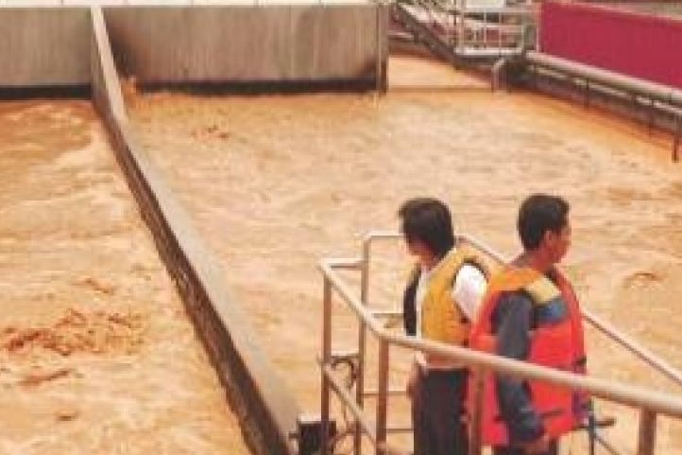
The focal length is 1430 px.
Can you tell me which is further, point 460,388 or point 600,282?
point 600,282

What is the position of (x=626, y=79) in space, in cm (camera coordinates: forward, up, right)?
(1974, 201, 390)

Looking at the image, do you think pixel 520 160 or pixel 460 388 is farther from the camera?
pixel 520 160

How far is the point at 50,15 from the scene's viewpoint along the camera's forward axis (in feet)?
72.8

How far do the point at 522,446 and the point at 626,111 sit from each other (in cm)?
1703

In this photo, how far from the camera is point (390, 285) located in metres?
12.1

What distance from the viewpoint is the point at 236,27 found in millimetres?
22873

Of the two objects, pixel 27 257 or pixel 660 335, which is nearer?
pixel 660 335

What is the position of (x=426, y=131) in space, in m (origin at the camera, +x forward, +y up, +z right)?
(20.14, 1.35, 1.20)

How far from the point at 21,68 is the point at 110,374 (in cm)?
1338

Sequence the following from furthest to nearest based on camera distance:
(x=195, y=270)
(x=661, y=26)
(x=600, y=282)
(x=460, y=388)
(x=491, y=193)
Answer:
(x=661, y=26), (x=491, y=193), (x=600, y=282), (x=195, y=270), (x=460, y=388)

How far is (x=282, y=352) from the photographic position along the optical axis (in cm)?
1032

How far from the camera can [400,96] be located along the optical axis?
23.6 meters

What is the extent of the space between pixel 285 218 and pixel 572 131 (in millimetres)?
6726

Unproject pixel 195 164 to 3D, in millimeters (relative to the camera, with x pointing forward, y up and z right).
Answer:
(17472, 770, -1779)

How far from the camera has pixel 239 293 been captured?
39.0 ft

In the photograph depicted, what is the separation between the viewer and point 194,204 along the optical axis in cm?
1519

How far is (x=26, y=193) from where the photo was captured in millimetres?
15669

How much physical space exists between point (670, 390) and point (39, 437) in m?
4.07

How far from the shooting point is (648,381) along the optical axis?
9.76 metres

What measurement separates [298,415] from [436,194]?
9.29 m

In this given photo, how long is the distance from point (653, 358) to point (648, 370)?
5.28 m

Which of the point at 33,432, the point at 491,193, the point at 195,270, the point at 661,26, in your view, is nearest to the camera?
the point at 33,432
